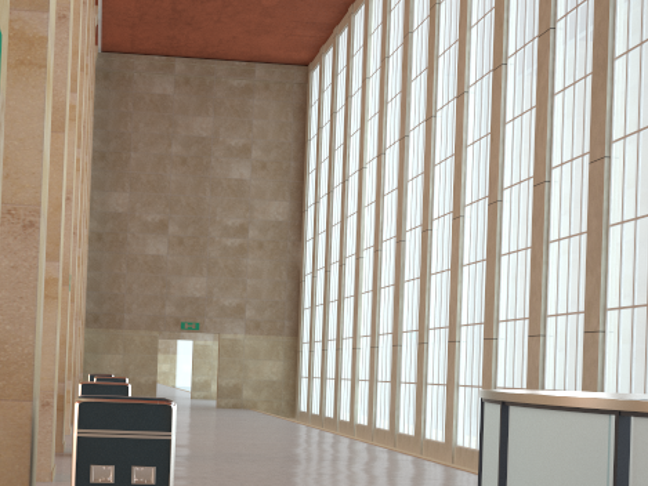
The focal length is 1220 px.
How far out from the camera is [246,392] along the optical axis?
6030 cm

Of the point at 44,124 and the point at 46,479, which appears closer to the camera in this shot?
the point at 44,124

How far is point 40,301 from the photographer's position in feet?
44.3

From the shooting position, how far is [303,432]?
126 feet

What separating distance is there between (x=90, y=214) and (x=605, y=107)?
38.5 meters

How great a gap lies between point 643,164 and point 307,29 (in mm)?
33959

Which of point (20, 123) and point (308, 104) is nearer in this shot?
point (20, 123)

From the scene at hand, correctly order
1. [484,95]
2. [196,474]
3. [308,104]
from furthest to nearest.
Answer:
[308,104], [484,95], [196,474]

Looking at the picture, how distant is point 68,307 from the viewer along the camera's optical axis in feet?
84.5

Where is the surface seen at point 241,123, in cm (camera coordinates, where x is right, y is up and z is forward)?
(-417, 593, 6161)

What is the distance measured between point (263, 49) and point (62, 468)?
40.3 meters

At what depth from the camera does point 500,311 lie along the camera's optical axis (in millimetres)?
31214

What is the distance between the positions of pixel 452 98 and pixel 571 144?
9831mm

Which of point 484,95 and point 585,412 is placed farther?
point 484,95

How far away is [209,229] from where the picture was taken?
2392 inches

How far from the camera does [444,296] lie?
119 feet

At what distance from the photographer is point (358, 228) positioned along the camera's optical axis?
158 ft

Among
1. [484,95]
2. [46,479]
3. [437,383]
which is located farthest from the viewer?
[437,383]

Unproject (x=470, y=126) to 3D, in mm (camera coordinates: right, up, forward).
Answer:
(4054, 3220, 34836)

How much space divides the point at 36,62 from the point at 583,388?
1570 centimetres

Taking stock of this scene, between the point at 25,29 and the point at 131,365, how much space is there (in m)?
47.5

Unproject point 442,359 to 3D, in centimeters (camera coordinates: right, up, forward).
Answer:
(348, -344, 3604)

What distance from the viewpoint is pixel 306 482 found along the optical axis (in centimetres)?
2080
